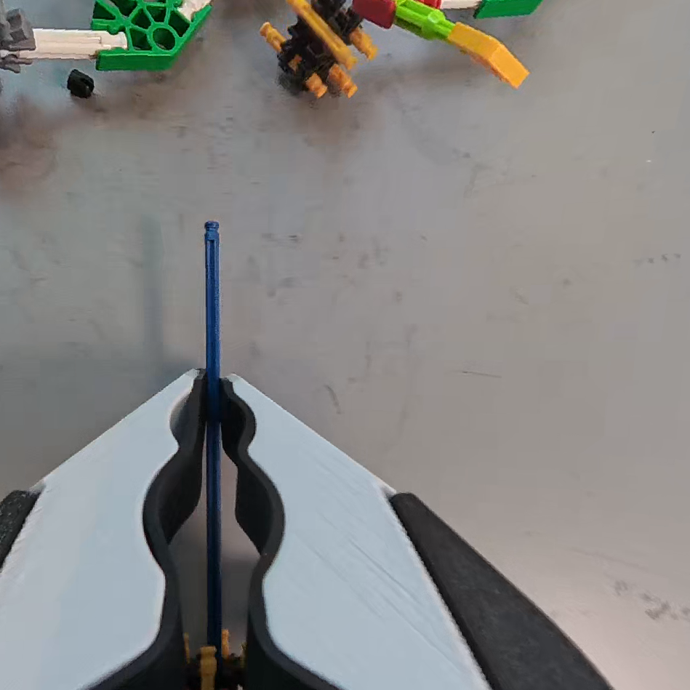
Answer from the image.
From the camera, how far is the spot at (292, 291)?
Somewhere near 171 mm.
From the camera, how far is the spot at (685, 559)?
Somewhere near 190 mm.
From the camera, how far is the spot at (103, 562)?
Somewhere near 74 mm.
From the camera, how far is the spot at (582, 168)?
Somewhere near 221 mm.
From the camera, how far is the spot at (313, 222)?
Somewhere near 181 mm.
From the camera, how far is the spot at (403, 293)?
Somewhere near 184 mm.
